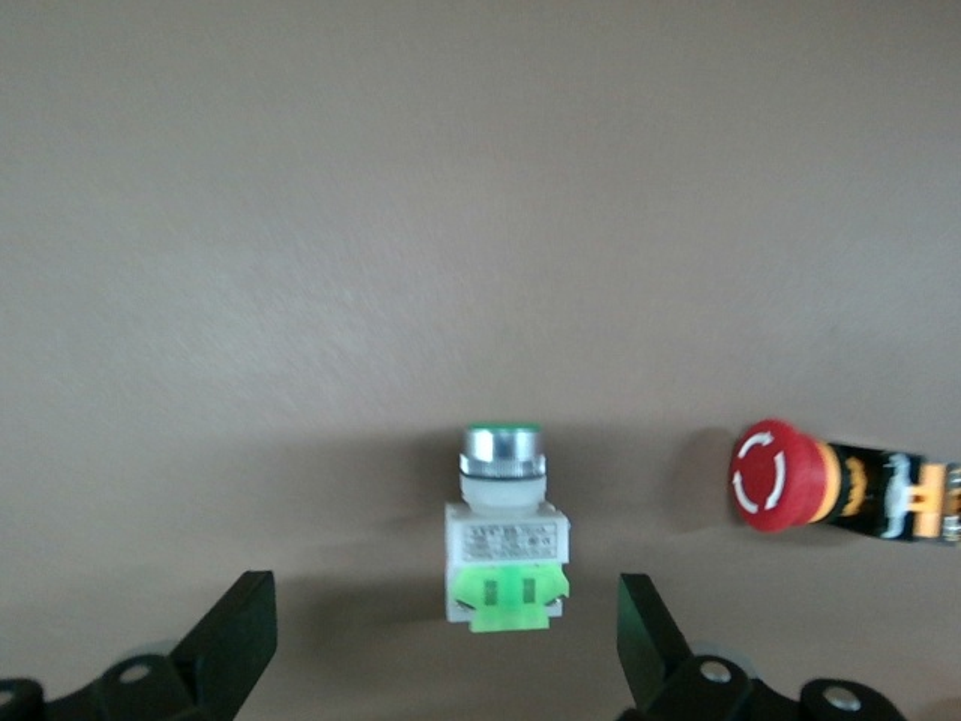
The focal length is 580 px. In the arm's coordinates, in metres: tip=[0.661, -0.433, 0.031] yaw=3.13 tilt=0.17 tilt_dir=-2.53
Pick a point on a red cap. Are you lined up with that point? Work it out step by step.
Red cap: pixel (819, 488)
Going straight down, the gripper lands at: (447, 581)
Error right in the image ≈ 0.120 m
Error up in the image ≈ 0.020 m
Image right, in the arm's axes = (cos(yaw), sin(yaw)) = (cos(3.13), sin(3.13)) = (-1.000, 0.012)
Image up, in the arm's axes = (-sin(yaw), cos(yaw)) = (-0.012, -1.000)
Move = error right × image right + error up × image up = 0.120 × (-1.000, 0.012) + 0.020 × (-0.012, -1.000) = (-0.120, -0.019) m
Target = tip + move = (0.661, -0.433) + (-0.120, -0.019) = (0.541, -0.452) m
Distance to move = √((-0.120)² + (-0.019)²) = 0.121 m
Lined up (within 0.02 m)? 0.121 ≥ 0.02, so no
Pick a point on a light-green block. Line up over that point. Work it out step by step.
Light-green block: pixel (508, 538)
Going straight down, the gripper lands at: (447, 581)
Error right in the image ≈ 0.018 m
Error up in the image ≈ 0.012 m
Image right, in the arm's axes = (cos(yaw), sin(yaw)) = (cos(3.13), sin(3.13)) = (-1.000, 0.012)
Image up, in the arm's axes = (-sin(yaw), cos(yaw)) = (-0.012, -1.000)
Move = error right × image right + error up × image up = 0.018 × (-1.000, 0.012) + 0.012 × (-0.012, -1.000) = (-0.018, -0.012) m
Target = tip + move = (0.661, -0.433) + (-0.018, -0.012) = (0.643, -0.445) m
Distance to move = √((-0.018)² + (-0.012)²) = 0.022 m
Already lined up (within 0.02 m)? 0.022 ≥ 0.02, so no
